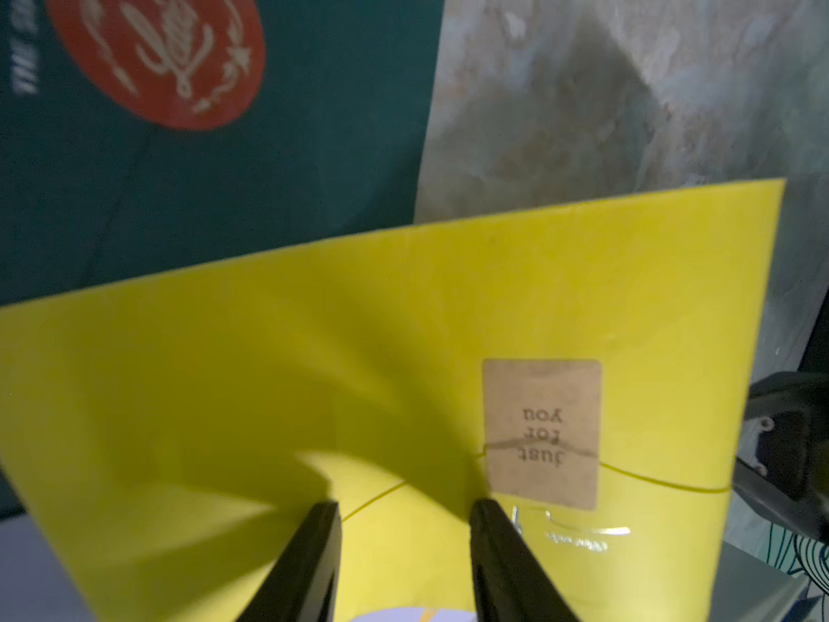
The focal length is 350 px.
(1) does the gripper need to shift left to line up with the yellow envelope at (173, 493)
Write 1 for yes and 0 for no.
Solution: 1
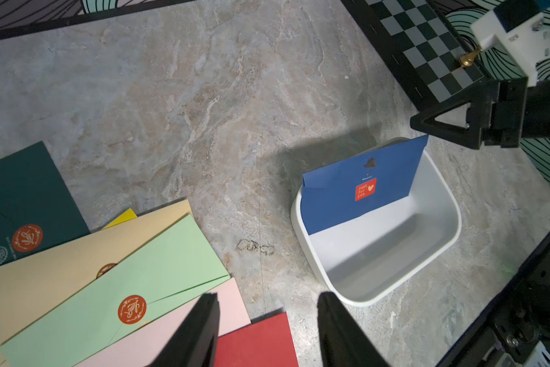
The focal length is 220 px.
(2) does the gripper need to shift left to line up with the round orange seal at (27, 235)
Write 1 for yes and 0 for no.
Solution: 1
